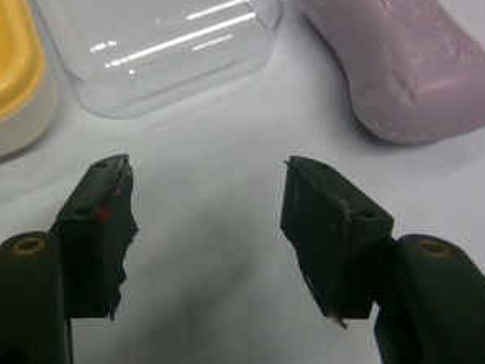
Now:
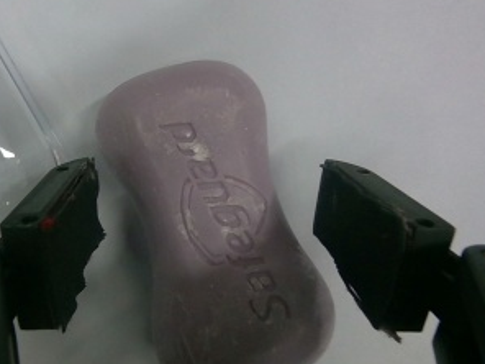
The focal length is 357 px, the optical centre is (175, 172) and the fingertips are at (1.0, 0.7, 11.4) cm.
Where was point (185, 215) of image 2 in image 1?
[385, 3]
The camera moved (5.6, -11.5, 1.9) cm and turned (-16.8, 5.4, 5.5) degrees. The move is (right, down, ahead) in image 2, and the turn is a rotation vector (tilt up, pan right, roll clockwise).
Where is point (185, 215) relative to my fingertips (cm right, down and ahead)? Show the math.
In image 1: (385, 3)
Lens distortion: small
With the camera's turn undone = (385, 3) rotated by (16.8, -5.4, -5.5) degrees = (357, -159)
Disparity in y = -159 − 215 = -374 px
Pixels from centre = -159 − 172 = -331 px
Depth = (focal length × move down − pixels from centre × move ahead) ÷ disparity = (357 × (-11.5) − (-331) × 1.9) ÷ (-374) = (-4105.5 − (-628.9)) ÷ (-374) = -3476.6 ÷ (-374) = 9.3 cm
Right of the camera = (x − centre x) × depth ÷ focal length = (185 − 175) × 9.3 ÷ 357 = 0.3 cm
Down from the camera = (y − centre y) × depth ÷ focal length = (215 − 172) × 9.3 ÷ 357 = 1.1 cm
From the fingertips = (right, down, depth) − fingertips = (0.3, 1.1, 9.3) − (1.0, 0.7, 11.4) = (-0.7, 0.4, -2.1) cm
Between the fingers? yes
